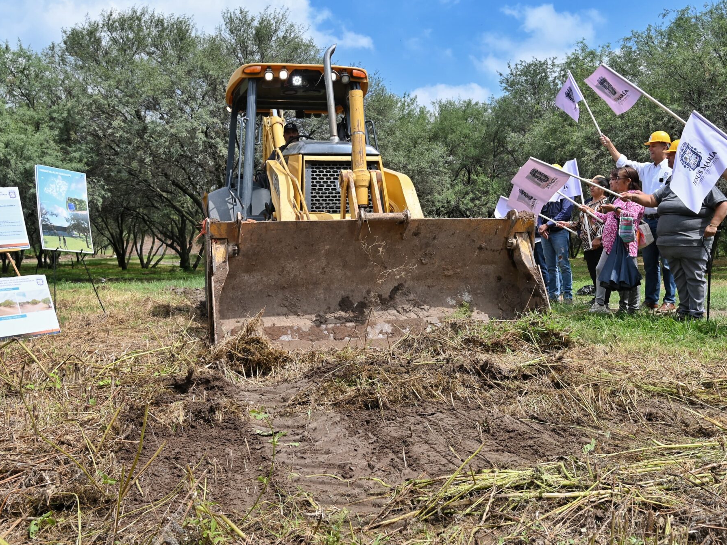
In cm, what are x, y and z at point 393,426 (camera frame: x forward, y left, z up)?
(349, -17, -82)

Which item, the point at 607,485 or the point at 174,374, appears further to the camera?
the point at 174,374

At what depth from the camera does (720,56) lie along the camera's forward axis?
55.5 feet

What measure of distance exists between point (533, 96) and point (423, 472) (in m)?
29.0

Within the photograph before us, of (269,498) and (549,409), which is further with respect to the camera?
(549,409)

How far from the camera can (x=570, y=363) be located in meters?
4.24

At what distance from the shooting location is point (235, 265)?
5495 mm

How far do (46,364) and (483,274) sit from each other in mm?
3560

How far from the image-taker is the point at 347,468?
9.81 ft

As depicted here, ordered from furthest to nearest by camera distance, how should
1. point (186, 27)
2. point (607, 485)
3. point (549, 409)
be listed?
point (186, 27)
point (549, 409)
point (607, 485)

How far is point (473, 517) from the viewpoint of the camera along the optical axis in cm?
242

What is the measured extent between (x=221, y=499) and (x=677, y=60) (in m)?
18.0

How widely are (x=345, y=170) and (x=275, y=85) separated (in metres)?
1.37

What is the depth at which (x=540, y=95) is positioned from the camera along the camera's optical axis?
2918cm

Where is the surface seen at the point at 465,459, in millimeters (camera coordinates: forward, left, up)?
(2955, -468, -848)

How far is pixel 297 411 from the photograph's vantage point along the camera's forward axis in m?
3.81

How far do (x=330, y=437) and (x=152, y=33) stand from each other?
20995mm

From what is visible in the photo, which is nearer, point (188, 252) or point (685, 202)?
point (685, 202)

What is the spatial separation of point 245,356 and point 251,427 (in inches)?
47.7

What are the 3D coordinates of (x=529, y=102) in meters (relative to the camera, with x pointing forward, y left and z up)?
(29.08, -7.60, 7.81)

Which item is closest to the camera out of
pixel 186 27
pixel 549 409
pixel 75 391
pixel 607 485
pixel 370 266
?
pixel 607 485

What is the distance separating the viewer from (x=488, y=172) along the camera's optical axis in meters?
30.0

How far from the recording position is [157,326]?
704cm
